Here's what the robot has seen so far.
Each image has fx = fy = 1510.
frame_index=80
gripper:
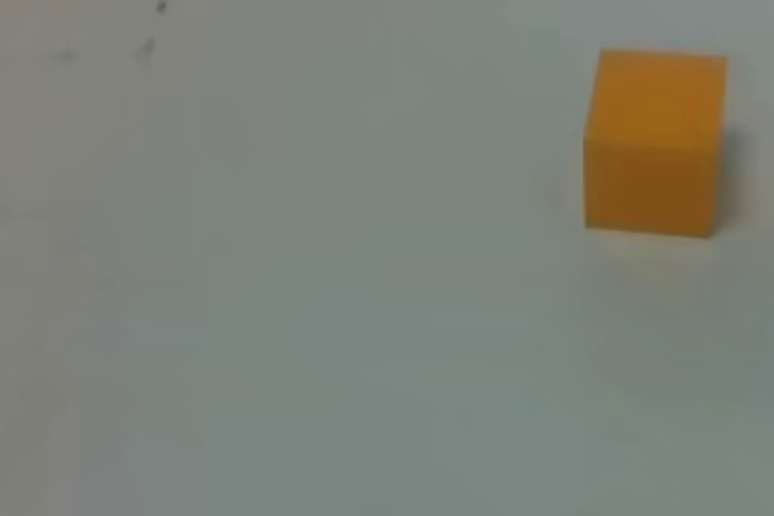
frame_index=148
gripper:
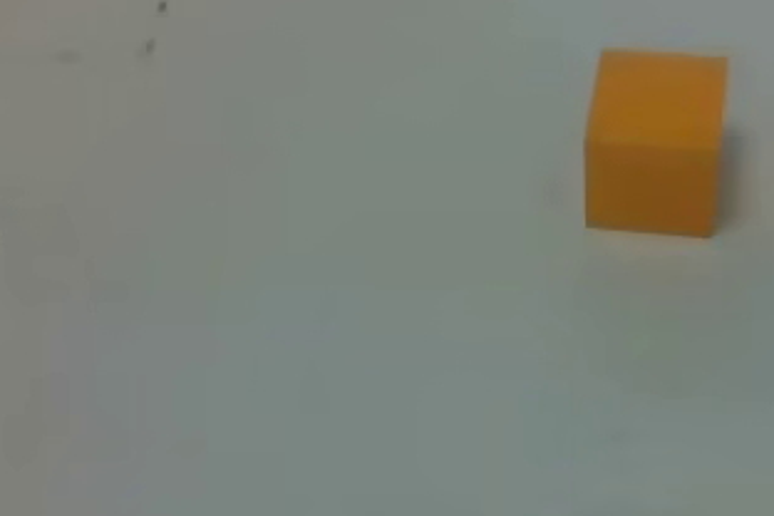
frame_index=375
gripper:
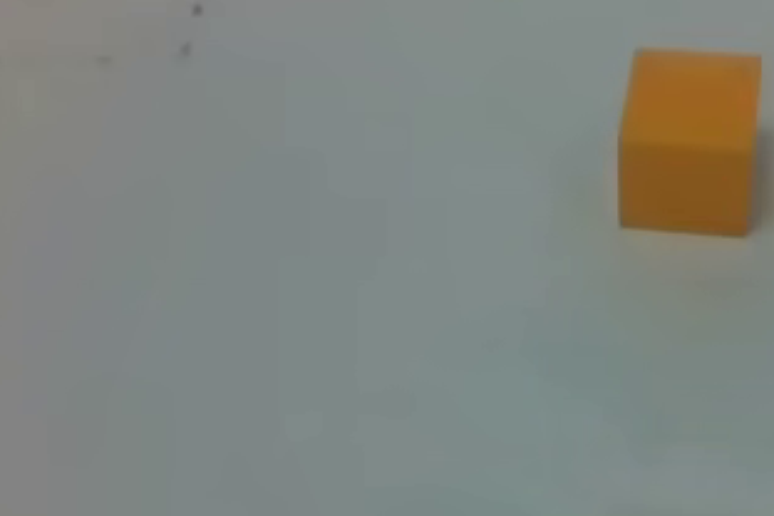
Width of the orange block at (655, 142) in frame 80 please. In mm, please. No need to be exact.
33 mm
